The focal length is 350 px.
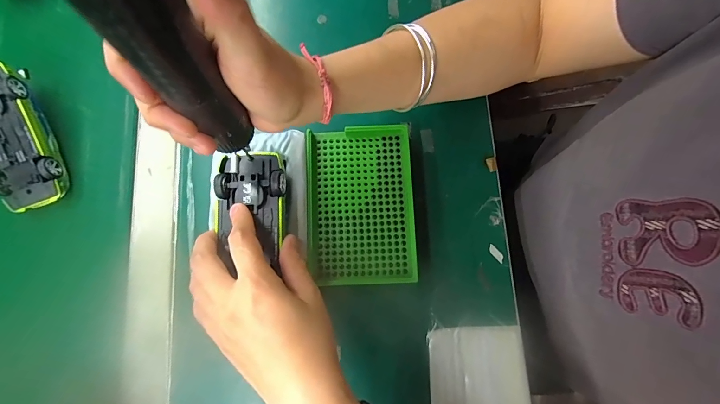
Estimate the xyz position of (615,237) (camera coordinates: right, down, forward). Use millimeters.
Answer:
(152, 21, 206)

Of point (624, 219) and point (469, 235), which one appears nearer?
point (624, 219)

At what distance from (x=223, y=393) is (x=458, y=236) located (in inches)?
9.72

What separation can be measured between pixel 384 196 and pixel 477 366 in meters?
0.163

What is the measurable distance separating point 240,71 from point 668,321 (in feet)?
0.822

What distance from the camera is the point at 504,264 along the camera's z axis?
0.308 meters

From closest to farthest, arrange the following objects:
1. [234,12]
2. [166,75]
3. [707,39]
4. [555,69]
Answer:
1. [234,12]
2. [166,75]
3. [707,39]
4. [555,69]

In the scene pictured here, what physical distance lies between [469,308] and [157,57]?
0.931ft

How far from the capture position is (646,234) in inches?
7.62

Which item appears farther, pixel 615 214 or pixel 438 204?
pixel 438 204

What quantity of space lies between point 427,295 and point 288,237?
132mm

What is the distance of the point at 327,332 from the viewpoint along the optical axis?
22.6cm

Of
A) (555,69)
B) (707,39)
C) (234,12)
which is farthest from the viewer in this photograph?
(555,69)

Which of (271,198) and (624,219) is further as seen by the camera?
(271,198)

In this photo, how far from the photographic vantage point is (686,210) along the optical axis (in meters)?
0.181

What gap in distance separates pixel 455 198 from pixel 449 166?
0.031 metres

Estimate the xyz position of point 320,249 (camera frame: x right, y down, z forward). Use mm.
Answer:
(-35, 41, 303)

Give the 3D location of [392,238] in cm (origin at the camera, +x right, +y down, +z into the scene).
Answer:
(2.8, 3.2, 30.3)

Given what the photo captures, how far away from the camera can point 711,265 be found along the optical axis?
17.6 centimetres

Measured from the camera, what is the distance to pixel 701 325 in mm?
172

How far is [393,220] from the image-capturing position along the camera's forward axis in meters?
0.306

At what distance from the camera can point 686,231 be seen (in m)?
0.182

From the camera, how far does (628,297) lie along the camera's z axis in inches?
7.75
